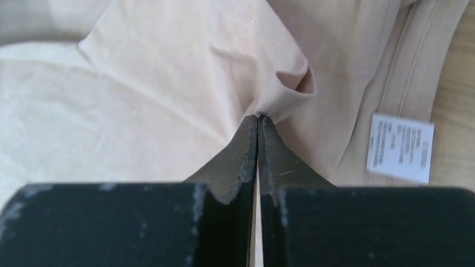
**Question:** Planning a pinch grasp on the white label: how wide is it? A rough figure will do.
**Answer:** roughly 1 inch

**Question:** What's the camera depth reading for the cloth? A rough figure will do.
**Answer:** roughly 10 inches

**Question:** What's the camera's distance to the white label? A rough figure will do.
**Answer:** roughly 7 inches

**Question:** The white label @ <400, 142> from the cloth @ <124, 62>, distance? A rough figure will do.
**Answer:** roughly 8 inches

